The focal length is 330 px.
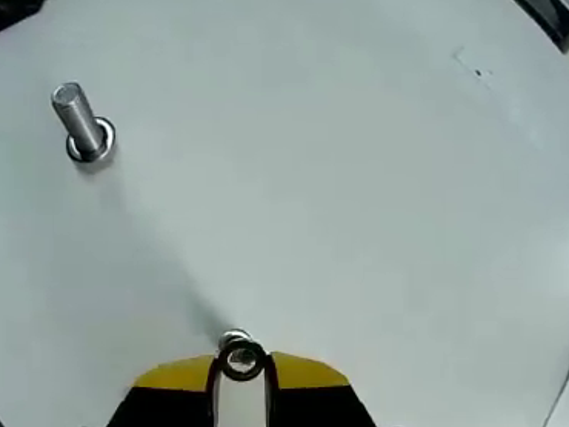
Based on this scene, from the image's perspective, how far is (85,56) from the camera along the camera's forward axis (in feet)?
0.737

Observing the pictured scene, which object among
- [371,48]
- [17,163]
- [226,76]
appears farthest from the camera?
[371,48]

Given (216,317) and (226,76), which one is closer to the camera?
(216,317)

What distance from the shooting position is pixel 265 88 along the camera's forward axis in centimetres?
25.6

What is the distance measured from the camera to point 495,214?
0.289 meters

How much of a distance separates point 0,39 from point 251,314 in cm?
37.8

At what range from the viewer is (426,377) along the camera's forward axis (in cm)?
21.5

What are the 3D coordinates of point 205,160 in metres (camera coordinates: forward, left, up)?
(0.221, 0.055, 0.038)

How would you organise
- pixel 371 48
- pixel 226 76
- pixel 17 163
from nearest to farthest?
pixel 17 163, pixel 226 76, pixel 371 48

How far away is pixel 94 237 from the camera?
0.184 metres

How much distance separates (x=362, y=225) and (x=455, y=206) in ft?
0.362

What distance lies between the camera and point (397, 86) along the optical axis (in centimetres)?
30.3

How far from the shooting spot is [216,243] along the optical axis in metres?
0.205

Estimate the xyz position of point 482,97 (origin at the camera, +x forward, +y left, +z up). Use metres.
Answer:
(0.353, -0.272, 0.149)

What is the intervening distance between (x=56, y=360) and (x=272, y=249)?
0.163m

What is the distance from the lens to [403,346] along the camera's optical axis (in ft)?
0.713

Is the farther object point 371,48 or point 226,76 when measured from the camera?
point 371,48

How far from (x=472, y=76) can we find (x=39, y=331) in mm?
543

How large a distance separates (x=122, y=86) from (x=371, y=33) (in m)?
0.279

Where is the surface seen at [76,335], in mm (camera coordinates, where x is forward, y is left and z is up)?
(161, 127, -79)

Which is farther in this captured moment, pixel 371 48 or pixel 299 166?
pixel 371 48

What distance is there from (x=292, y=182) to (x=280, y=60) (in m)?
0.122

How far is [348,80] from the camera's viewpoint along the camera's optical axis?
28.5 centimetres
